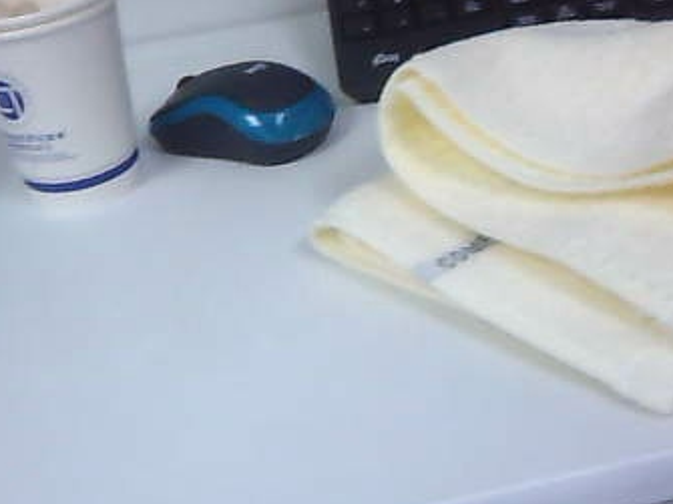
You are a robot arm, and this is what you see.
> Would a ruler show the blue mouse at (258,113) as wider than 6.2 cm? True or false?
false
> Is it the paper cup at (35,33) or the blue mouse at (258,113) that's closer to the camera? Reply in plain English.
Of the paper cup at (35,33) and the blue mouse at (258,113), the camera is closer to the paper cup.
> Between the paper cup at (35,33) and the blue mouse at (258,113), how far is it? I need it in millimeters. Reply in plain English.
The distance of the blue mouse at (258,113) from the paper cup at (35,33) is about 105 mm.
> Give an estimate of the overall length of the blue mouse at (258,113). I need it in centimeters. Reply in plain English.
In the real world, the longest dimension of the blue mouse at (258,113) is about 8.0 cm.
